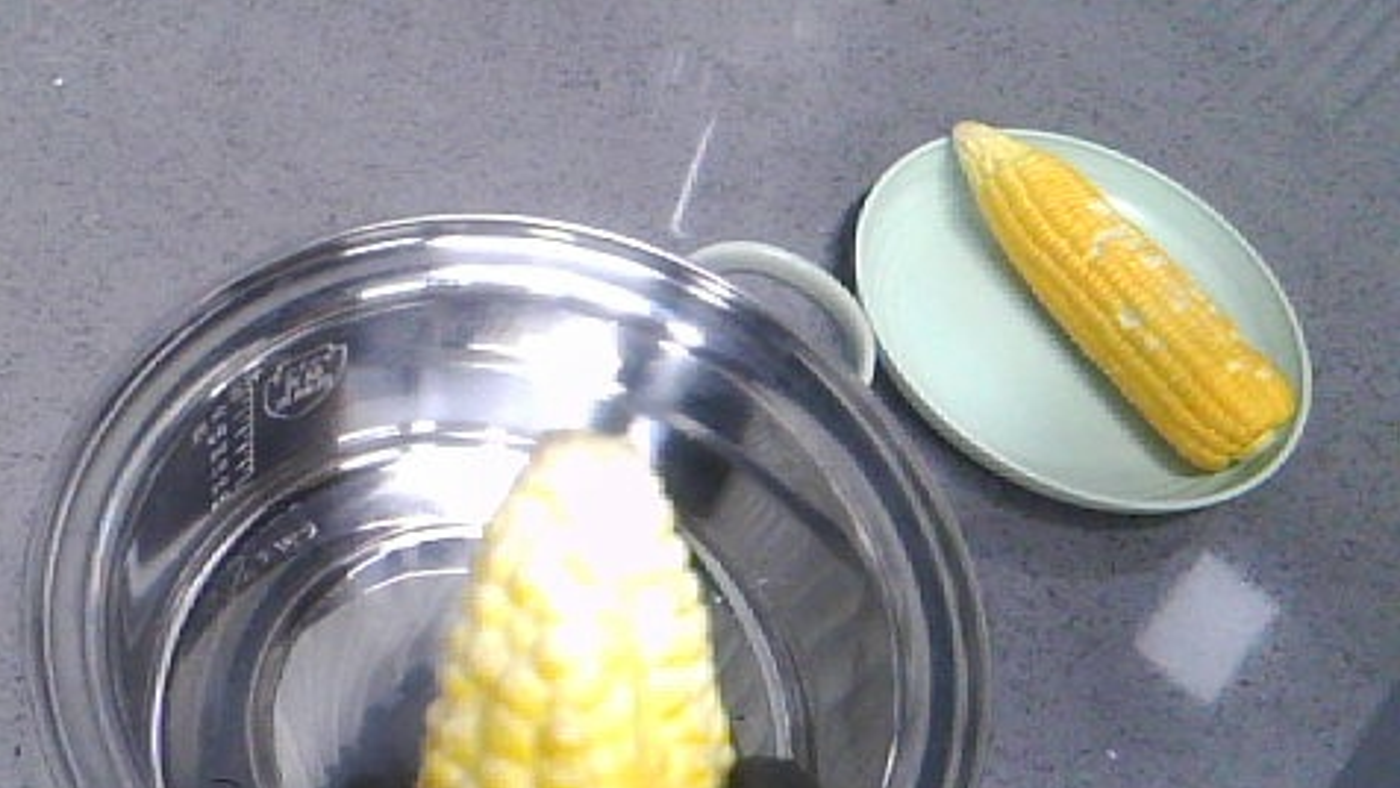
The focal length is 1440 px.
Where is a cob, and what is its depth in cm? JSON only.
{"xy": [1142, 319], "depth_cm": 55.4}
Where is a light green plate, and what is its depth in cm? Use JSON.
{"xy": [977, 357], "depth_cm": 57.9}
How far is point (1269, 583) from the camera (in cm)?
55.4
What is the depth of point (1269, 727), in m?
0.518
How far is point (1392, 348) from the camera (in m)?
0.643
